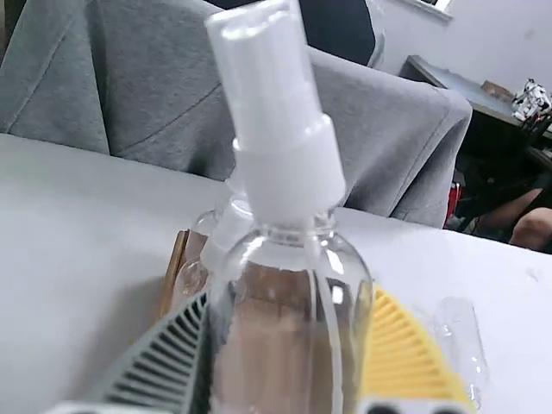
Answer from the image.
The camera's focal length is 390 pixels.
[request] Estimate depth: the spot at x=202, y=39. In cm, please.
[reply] 37.8 cm
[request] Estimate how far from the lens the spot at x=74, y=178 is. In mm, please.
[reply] 397 mm
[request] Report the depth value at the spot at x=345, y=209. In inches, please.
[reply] 20.4 in
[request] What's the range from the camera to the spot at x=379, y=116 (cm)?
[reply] 46.0 cm
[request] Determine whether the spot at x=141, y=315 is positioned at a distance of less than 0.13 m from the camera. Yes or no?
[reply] no
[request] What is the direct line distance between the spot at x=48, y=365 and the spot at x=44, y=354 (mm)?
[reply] 9 mm
